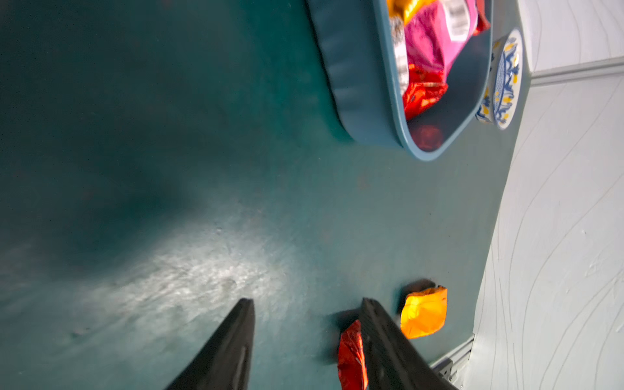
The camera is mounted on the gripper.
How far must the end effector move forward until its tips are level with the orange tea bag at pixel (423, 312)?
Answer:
14.9 cm.
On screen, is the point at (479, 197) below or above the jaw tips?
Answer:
Above.
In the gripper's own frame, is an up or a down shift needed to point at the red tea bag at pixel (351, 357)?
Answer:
Down.
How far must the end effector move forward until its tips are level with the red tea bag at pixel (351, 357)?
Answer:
6.2 cm.
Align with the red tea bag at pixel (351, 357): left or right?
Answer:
Right.
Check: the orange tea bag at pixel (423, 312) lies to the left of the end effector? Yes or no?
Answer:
No.
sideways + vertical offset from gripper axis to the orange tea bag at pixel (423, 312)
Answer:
Right 16.9 cm, down 20.9 cm.
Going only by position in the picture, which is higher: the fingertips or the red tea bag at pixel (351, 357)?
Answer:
The fingertips.
